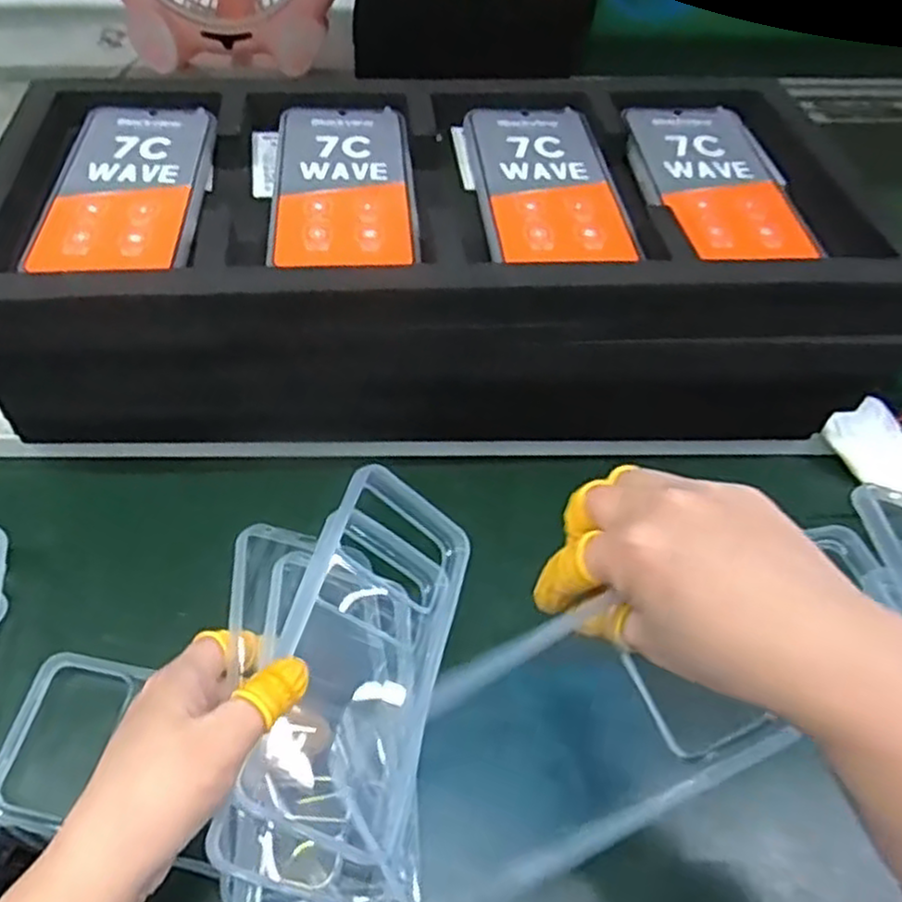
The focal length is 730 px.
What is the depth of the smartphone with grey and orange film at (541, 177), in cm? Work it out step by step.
Edges: (467, 113), (639, 259)
Physical size ~ 13.0 cm
Size in pixels = sqrt((639 - 467)**2 + (259 - 113)**2) = 226 px
Distance = focal length * physical size / size in pixels = 730 * 13.0 / 226 = 42.0 cm
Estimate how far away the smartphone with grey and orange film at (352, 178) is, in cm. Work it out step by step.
Edges: (342, 110), (342, 267)
Physical size ~ 8.9 cm
Size in pixels = 267 - 110 = 157 px
Distance = focal length * physical size / size in pixels = 730 * 8.9 / 157 = 41.4 cm
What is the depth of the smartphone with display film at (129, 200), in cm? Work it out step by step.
Edges: (21, 269), (213, 115)
Physical size ~ 13.7 cm
Size in pixels = sqrt((213 - 21)**2 + (269 - 115)**2) = 246 px
Distance = focal length * physical size / size in pixels = 730 * 13.7 / 246 = 40.7 cm
